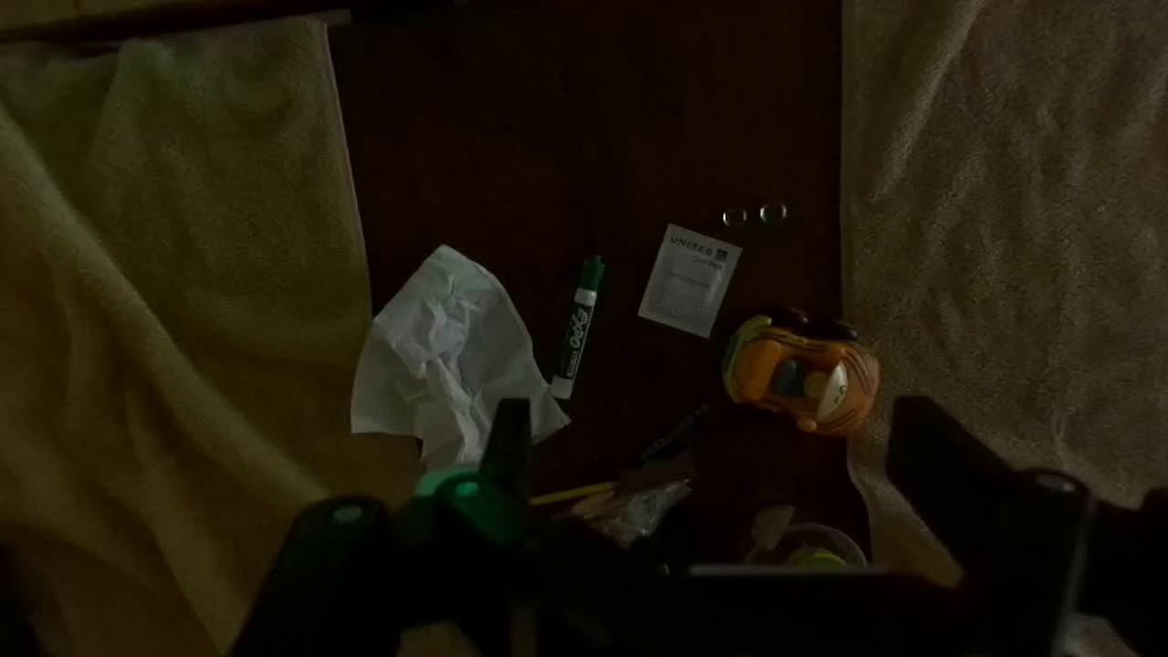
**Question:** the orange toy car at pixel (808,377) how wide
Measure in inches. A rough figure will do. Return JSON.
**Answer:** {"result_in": 3}

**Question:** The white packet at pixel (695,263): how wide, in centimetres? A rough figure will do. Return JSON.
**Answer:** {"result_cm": 6}

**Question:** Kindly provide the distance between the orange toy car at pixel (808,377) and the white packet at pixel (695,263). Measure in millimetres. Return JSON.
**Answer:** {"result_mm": 127}

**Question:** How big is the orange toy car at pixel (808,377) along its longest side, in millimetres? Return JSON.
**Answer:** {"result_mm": 116}

